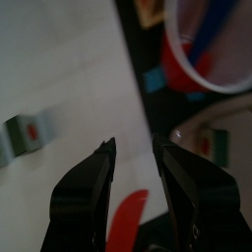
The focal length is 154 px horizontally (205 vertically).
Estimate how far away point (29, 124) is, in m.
0.209
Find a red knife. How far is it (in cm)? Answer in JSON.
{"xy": [128, 212], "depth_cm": 22.7}
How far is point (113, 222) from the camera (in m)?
0.226
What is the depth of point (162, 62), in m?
0.226
